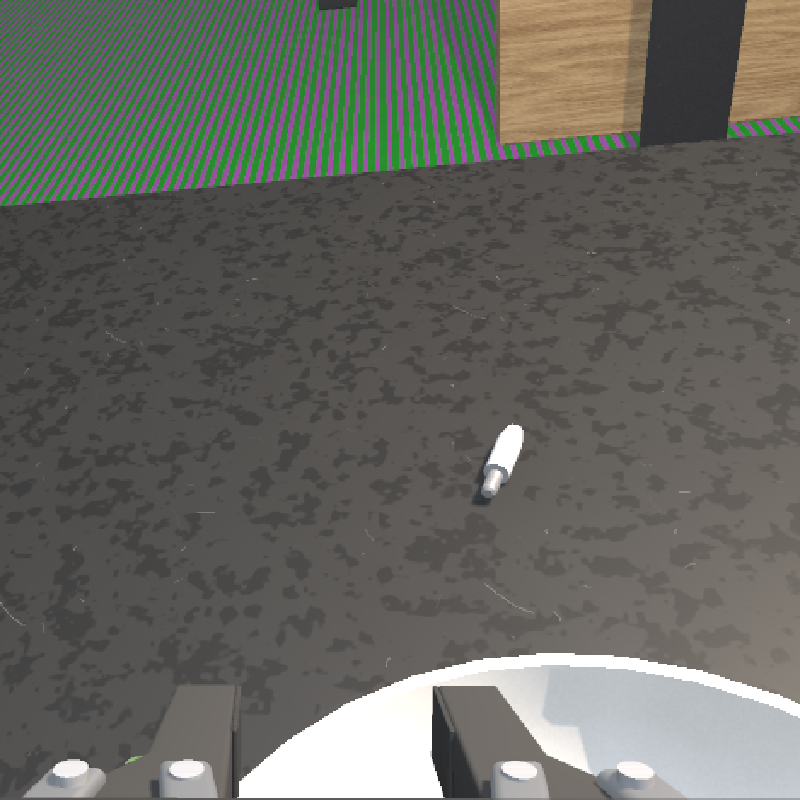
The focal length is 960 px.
### Would you say the plug is left or right of the gripper?
Right

### The surface at 108,667 within 7.3 cm of the fingers' ends? Answer yes or no.
No

### fingertips to the surface at 604,179 under 18 cm? Answer yes or no.
No

### hand lined up w/ the surface at 451,643 to within 4.5 cm? Answer yes or no.
No

